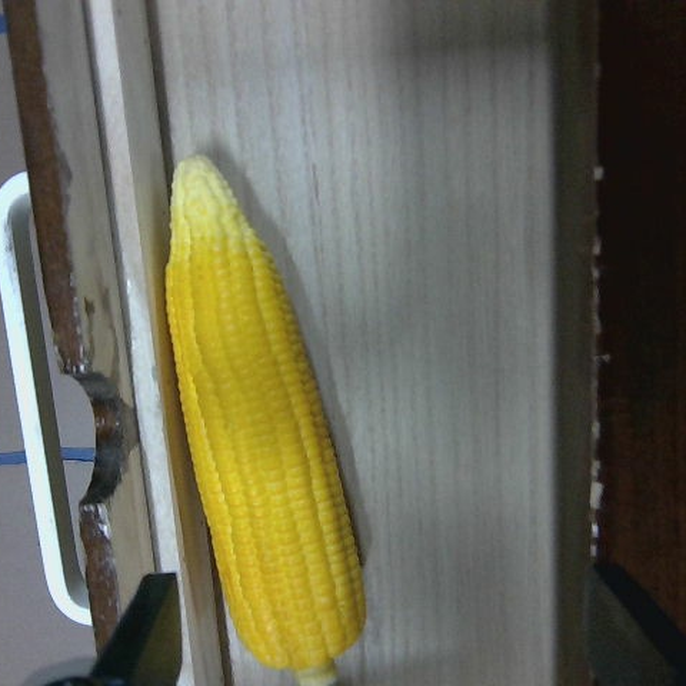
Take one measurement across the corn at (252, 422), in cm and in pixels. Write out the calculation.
Real size ≈ 3.6 cm
Edges: (187, 438), (322, 406)
Size in pixels = √((322 - 187)² + (438 - 406)²) = 139 px
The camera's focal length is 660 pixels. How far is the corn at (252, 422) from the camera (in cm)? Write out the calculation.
Distance = focal length × real size / size in pixels = 660 × 3.6 / 139 = 17.1 cm
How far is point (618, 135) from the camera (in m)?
0.161
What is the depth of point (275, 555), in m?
0.177
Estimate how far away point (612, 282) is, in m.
0.166
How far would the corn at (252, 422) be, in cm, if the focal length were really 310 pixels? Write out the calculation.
Distance = focal length × real size / size in pixels = 310 × 3.6 / 139 = 8.0 cm
